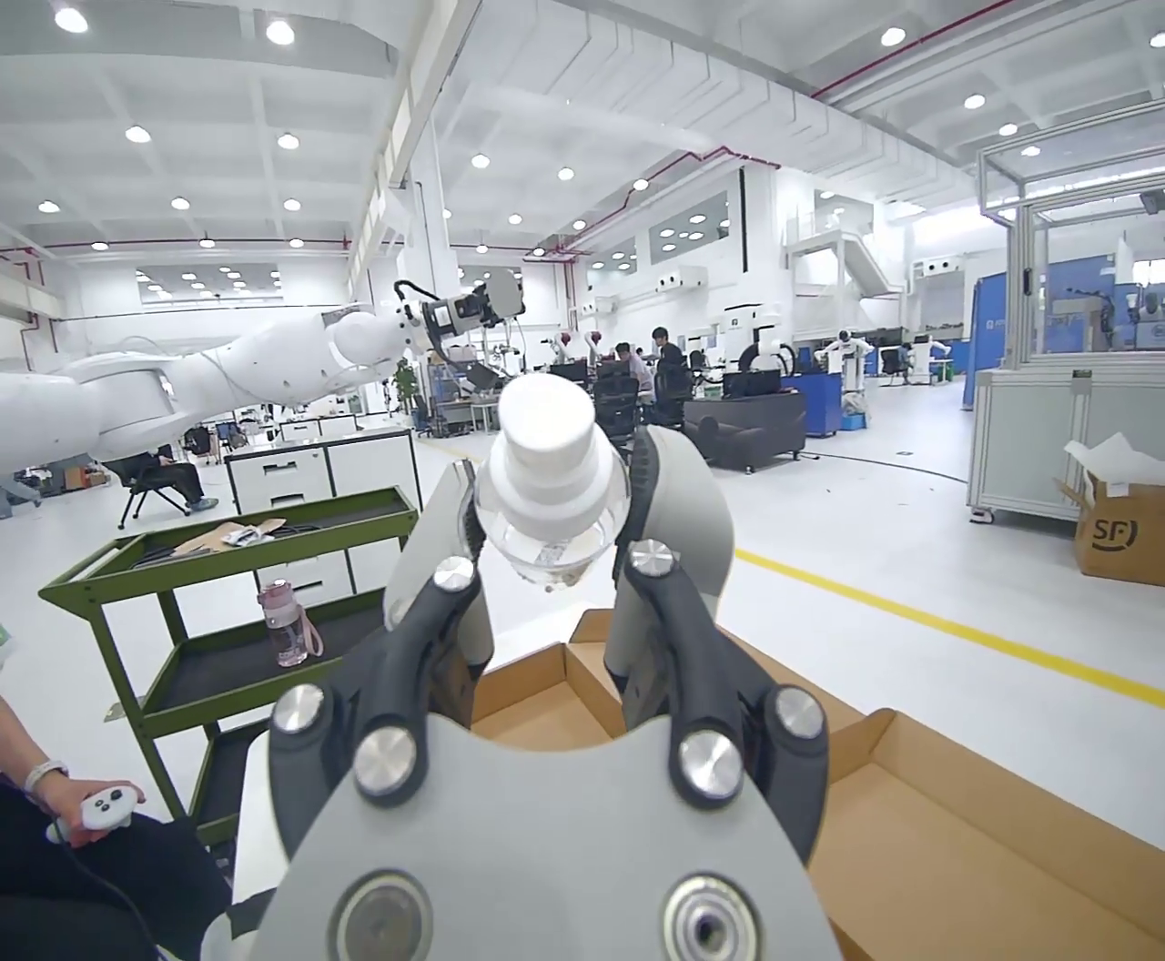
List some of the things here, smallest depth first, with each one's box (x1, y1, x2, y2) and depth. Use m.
green utility cart: [40, 488, 418, 845], 1.037 m
pink water bottle: [258, 579, 322, 668], 1.105 m
white drawer cabinet: [230, 448, 333, 513], 1.770 m
white drawer cabinet: [327, 432, 420, 508], 1.906 m
black sofa: [684, 391, 806, 473], 3.558 m
black office chair: [104, 461, 190, 531], 4.099 m
blue cabinet: [783, 373, 842, 438], 4.269 m
black office chair: [653, 363, 694, 430], 4.300 m
black office chair: [593, 373, 638, 461], 4.418 m
black office chair: [881, 349, 907, 386], 6.174 m

